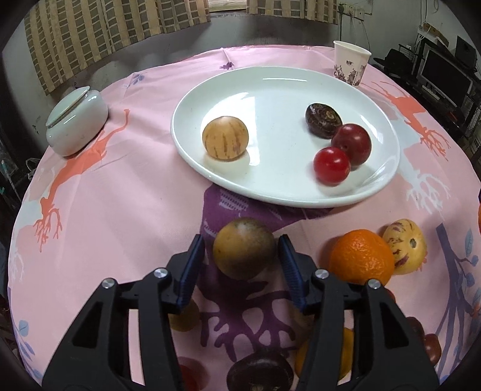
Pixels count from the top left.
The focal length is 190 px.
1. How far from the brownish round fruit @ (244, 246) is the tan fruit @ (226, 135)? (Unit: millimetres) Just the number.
90
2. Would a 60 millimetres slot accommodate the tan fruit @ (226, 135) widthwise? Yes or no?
Yes
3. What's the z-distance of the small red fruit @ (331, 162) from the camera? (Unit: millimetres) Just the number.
127
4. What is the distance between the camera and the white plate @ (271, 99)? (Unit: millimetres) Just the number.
229
